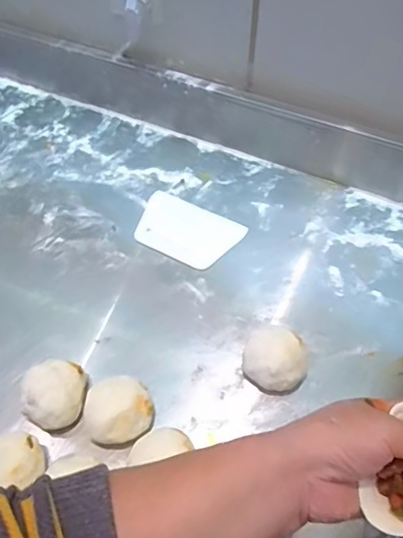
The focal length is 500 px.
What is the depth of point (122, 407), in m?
0.513
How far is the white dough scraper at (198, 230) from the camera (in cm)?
69.8
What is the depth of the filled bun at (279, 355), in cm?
56.4
